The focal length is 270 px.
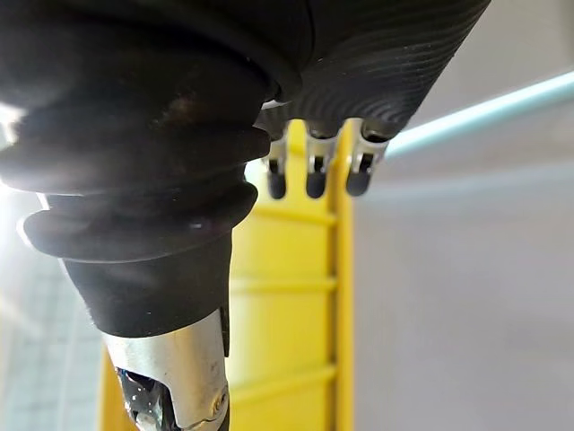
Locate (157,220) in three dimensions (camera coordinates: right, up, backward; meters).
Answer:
(-0.025, 0.001, -0.055)

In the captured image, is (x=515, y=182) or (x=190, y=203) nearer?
(x=190, y=203)

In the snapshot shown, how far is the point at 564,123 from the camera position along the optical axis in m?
0.568

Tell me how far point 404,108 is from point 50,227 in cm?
10.3

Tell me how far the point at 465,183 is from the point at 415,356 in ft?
1.611

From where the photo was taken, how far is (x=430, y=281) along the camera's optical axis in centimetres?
75.1

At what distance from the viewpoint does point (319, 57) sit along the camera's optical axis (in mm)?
65

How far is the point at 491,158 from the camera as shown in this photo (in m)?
0.670

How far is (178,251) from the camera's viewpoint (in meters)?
0.060

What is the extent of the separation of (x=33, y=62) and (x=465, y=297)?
845 millimetres

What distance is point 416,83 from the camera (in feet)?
0.263

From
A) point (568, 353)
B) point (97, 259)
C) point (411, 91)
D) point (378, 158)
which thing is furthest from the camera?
point (568, 353)

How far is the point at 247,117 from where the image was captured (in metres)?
0.062

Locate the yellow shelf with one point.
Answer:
(287, 297)

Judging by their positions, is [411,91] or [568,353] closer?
[411,91]

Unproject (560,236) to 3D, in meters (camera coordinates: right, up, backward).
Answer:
(0.586, -0.022, -0.558)

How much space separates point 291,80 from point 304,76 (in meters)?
0.012

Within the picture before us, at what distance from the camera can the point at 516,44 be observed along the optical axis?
2.091 feet
